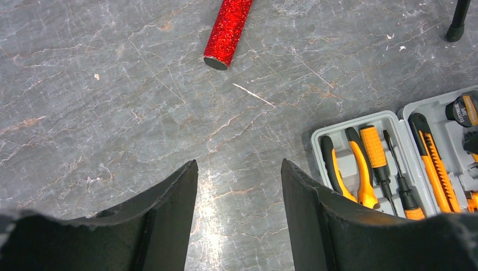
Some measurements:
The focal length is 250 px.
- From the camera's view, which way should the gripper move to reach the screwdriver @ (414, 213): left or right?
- right
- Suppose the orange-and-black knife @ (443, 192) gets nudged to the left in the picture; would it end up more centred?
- yes
